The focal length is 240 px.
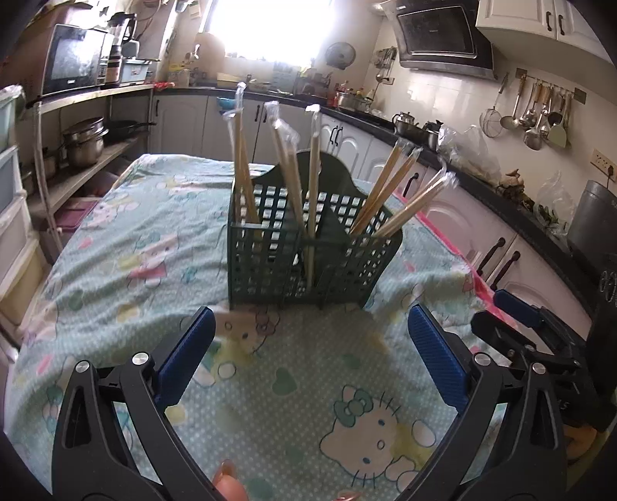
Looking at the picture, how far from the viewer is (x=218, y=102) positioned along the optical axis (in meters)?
1.327

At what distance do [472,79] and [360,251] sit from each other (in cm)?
146.3

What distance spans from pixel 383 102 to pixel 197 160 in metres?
1.792

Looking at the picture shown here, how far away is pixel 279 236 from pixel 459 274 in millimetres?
369

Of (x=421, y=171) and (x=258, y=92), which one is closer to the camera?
(x=421, y=171)

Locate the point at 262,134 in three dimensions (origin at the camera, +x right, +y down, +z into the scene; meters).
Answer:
(-0.336, -0.823, 1.606)

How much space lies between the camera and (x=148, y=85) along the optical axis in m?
1.021

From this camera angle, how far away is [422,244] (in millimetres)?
485

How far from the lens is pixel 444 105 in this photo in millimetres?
1124

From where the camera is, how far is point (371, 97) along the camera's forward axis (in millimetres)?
1680

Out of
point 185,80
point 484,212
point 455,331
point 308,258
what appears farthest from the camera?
point 185,80

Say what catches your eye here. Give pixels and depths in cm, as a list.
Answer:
- basket (309,254): 23.2 cm
- desk (115,250): 25.1 cm

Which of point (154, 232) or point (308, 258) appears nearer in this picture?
point (308, 258)

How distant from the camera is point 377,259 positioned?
25.4cm

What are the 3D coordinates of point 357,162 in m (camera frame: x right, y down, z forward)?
(0.248, -0.418, 1.130)

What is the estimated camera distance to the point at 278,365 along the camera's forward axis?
20.5cm

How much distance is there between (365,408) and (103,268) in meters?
0.345

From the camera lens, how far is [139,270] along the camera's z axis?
0.790ft
